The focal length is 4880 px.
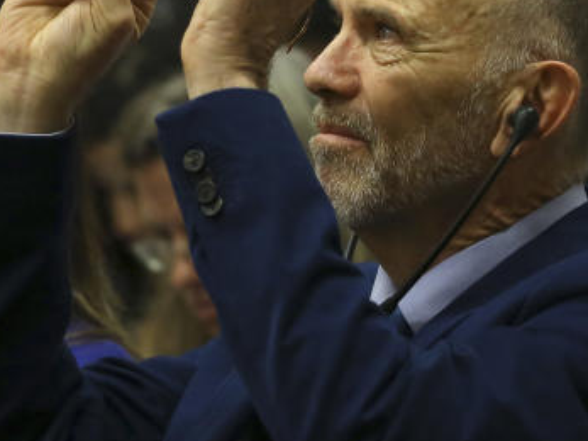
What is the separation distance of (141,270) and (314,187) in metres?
3.06

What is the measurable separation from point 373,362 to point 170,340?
2890 millimetres

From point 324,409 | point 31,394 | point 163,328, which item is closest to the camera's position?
point 324,409

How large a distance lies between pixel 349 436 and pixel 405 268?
1.99 ft

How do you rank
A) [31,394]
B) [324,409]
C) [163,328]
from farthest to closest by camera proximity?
[163,328] > [31,394] > [324,409]

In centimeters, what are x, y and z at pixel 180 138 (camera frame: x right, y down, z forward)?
(-9, -6, 373)

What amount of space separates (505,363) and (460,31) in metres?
0.42

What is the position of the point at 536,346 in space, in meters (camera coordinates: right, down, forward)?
(0.18, 0.10, 3.71)

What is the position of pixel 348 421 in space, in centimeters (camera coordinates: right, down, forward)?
(4, 14, 351)

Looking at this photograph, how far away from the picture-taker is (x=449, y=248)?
4101mm

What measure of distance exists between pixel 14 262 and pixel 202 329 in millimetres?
2252

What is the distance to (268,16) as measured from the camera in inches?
152

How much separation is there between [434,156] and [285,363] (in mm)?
458

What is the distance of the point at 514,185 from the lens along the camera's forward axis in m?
4.10

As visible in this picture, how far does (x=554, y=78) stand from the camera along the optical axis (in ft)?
13.2

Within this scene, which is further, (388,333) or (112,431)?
(112,431)

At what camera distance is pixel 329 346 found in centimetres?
353

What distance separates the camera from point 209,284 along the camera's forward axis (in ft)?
12.0

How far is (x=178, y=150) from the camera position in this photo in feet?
12.2

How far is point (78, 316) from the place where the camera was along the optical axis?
16.7 ft

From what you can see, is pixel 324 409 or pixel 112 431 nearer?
pixel 324 409

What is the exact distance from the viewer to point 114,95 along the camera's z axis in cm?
708
